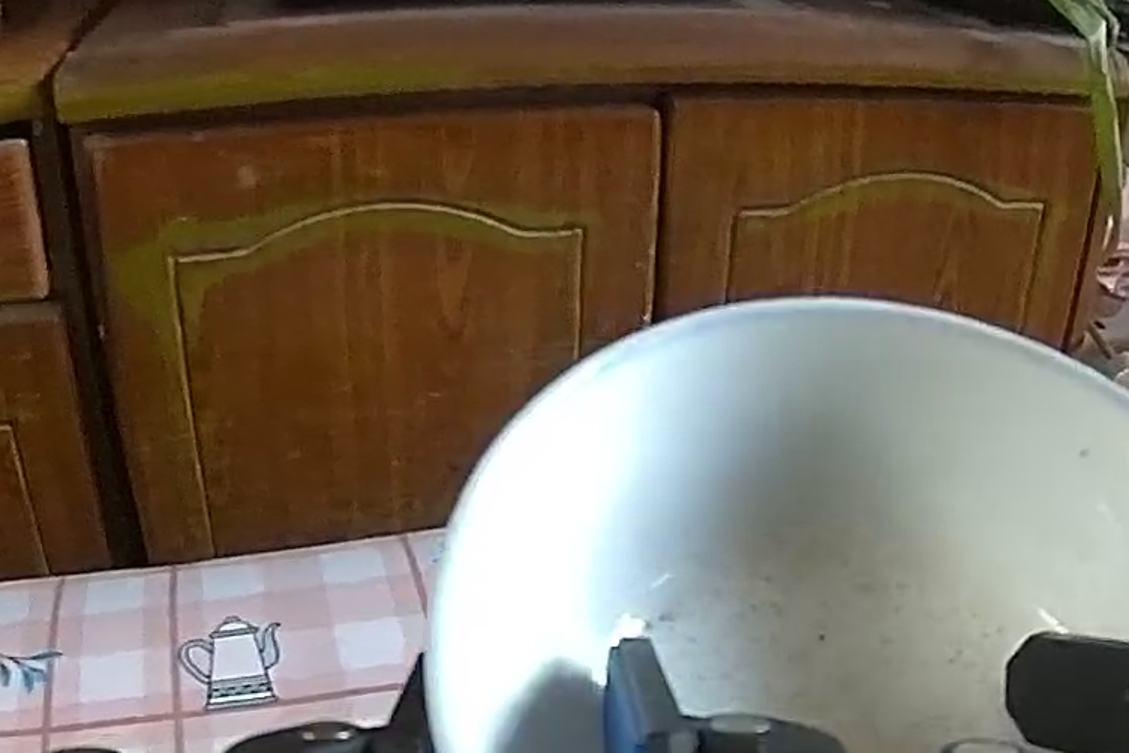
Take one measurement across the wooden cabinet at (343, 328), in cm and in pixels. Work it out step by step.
Physical span ≈ 36.7 cm
Endpoints: (110, 347), (651, 305)
Span in the image = √((651 - 110)² + (347 - 305)²) = 543 px
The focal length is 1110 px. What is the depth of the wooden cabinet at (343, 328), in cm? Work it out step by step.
Depth = focal length × physical span / span in the image = 1110 × 36.7 / 543 = 75.0 cm
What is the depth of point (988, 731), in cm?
16.6
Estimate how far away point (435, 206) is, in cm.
69.4
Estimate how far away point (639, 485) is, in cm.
16.7
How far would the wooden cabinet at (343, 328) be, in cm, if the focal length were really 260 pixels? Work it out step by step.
Depth = focal length × physical span / span in the image = 260 × 36.7 / 543 = 17.6 cm
